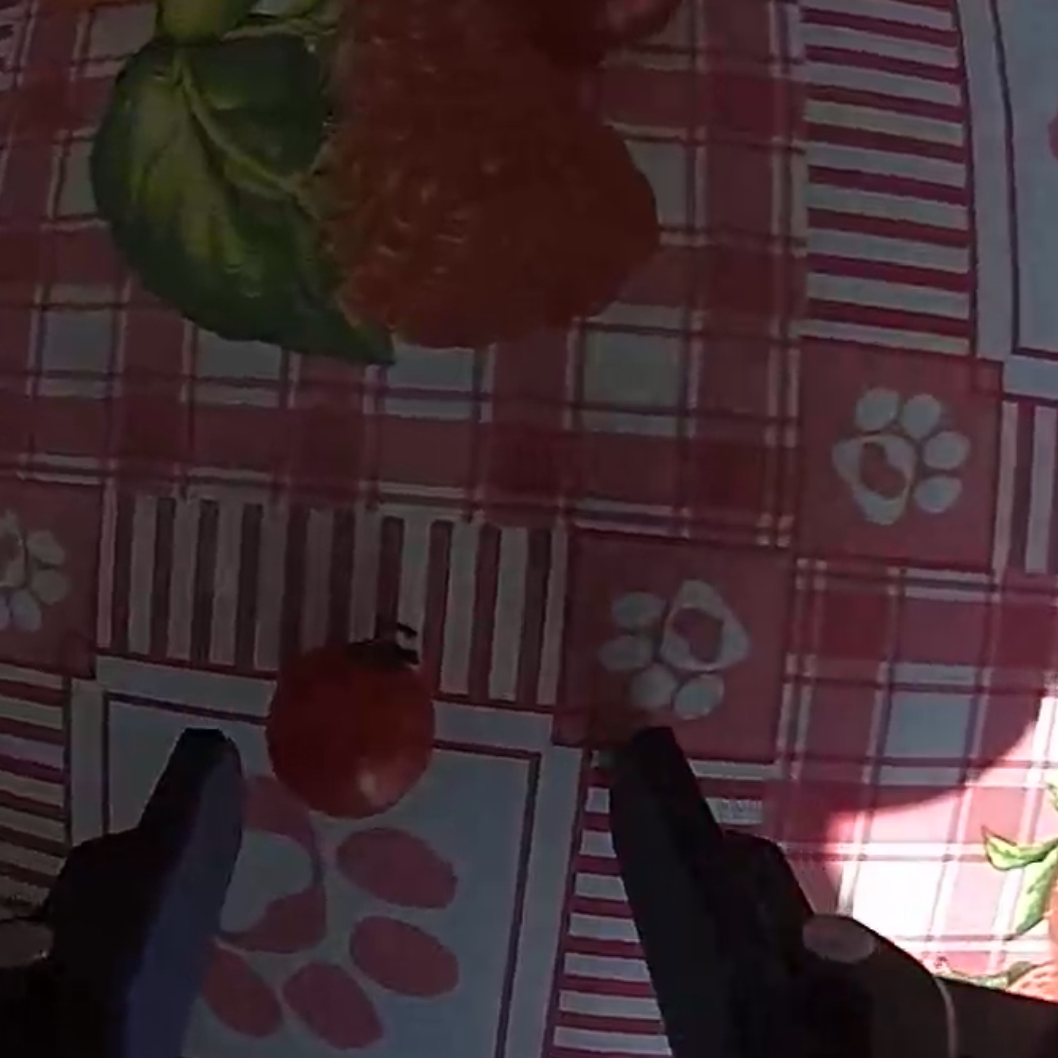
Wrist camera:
To put the red tomato seen at [353, 718] at the image centre by turning the camera, should the camera turn left or right?
Answer:
left
If something struck the red tomato seen at [353, 718] on its right as seen in the photo, would the red tomato seen at [353, 718] move toward the middle or the edge of the frame?
Answer:
the edge
